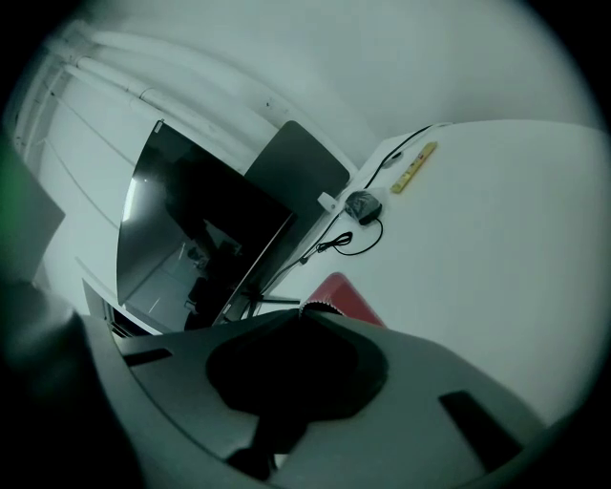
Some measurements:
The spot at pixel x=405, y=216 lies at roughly 20.9 cm from the camera.
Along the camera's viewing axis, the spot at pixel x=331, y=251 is 32.2 cm out.
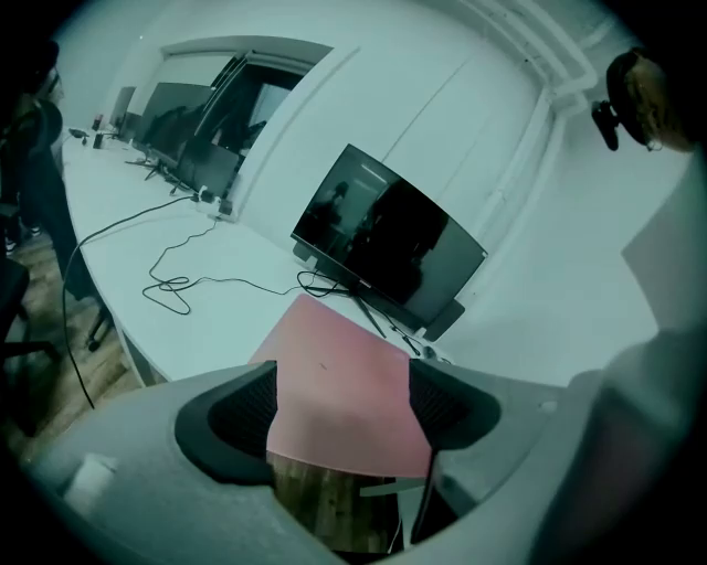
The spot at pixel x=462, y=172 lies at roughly 64.1 cm from the camera.
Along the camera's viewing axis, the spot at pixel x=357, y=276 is 57.9 cm out.
